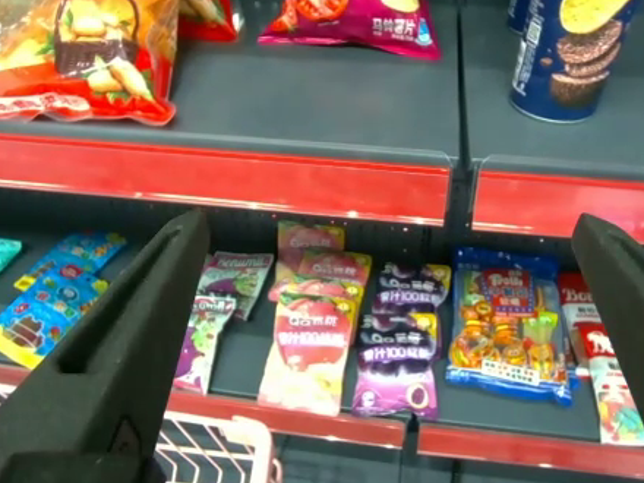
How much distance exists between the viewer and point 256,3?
1.746 ft

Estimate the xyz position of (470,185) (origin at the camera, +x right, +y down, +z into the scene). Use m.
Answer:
(0.104, -0.039, 0.330)

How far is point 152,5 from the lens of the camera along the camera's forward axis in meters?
0.392

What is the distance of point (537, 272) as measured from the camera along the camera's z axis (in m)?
0.719

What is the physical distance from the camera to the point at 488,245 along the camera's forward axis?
758mm

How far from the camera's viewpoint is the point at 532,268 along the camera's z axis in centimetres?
72.5

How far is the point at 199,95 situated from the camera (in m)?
0.403

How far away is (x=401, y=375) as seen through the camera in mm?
641

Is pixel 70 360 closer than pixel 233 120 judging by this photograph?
Yes

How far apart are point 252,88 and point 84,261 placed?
56.7cm

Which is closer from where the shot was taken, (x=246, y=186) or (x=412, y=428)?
(x=246, y=186)

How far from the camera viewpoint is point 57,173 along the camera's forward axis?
0.393 meters

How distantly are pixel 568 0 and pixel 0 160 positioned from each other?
0.436m

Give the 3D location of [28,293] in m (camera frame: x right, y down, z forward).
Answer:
(-0.456, 0.082, 0.787)

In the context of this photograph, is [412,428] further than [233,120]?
Yes

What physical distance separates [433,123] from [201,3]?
26.6 cm

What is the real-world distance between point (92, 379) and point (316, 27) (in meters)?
0.432

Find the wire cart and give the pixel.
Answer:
(226, 454)
